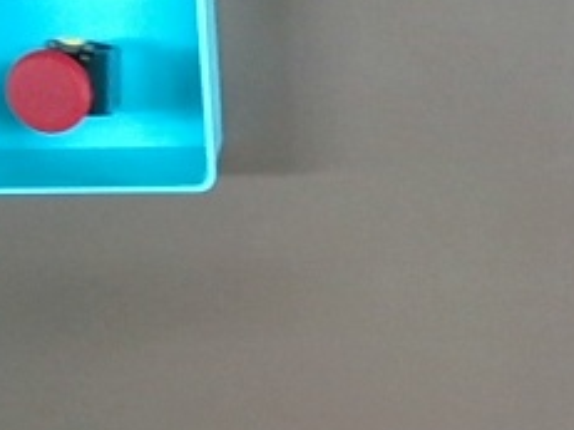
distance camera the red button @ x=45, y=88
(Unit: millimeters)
443 mm

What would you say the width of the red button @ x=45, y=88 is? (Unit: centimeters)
3.8 cm

